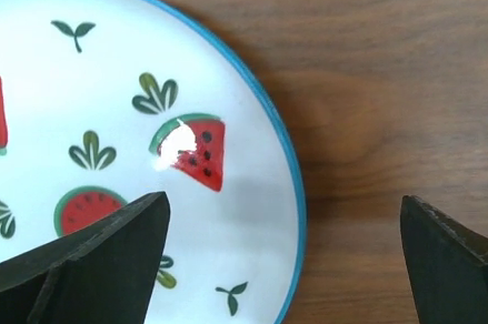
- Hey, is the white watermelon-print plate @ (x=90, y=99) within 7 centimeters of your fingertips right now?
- No
